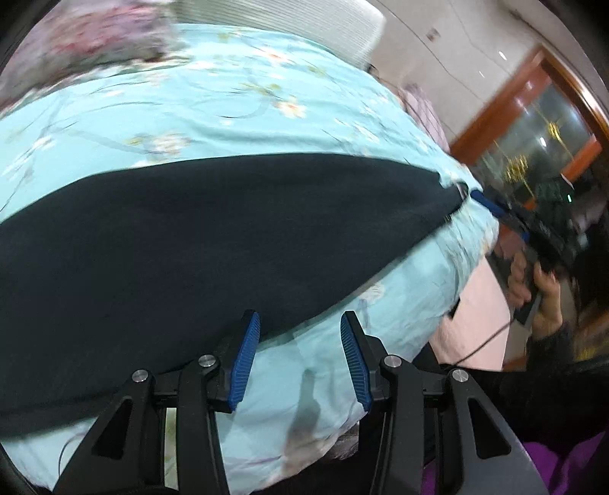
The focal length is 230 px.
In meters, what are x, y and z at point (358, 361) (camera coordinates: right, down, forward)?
(0.023, 0.041, 0.082)

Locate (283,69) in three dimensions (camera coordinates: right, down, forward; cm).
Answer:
(-3.2, -37.8, 36.6)

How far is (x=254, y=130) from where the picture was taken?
24.0cm

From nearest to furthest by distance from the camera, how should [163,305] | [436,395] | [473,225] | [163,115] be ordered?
[436,395] → [163,305] → [163,115] → [473,225]

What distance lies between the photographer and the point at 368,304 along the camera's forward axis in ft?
0.609

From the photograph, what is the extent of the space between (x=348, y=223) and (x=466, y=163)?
194.7 centimetres

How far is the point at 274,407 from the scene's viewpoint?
12.5cm

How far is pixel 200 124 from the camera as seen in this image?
0.215 metres

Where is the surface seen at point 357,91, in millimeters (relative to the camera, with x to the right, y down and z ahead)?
(155, -434, 493)

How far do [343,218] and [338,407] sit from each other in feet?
0.507

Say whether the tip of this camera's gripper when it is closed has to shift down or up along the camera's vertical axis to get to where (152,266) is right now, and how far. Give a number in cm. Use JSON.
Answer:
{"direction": "up", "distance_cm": 2.8}

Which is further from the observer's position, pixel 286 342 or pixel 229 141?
pixel 229 141

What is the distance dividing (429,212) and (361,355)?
0.247 meters

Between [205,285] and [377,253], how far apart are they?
14.8 centimetres

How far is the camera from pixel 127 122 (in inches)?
6.85

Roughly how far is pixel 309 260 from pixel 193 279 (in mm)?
83

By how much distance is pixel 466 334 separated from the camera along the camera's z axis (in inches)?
36.13

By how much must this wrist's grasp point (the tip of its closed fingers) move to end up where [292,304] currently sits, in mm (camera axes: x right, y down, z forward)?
(-4, -3, 22)

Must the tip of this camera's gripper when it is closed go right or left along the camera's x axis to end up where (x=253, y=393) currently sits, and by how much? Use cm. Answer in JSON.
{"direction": "left", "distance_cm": 2.8}

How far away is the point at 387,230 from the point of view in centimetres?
22.1

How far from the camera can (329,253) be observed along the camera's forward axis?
182 mm

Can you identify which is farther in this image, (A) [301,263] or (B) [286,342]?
(A) [301,263]

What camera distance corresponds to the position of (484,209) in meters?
0.427

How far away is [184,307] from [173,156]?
15.0cm

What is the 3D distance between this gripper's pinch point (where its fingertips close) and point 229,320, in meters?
0.041

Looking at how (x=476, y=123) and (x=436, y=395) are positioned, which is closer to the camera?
(x=436, y=395)

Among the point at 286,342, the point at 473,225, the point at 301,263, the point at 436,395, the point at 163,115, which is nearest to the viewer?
the point at 436,395
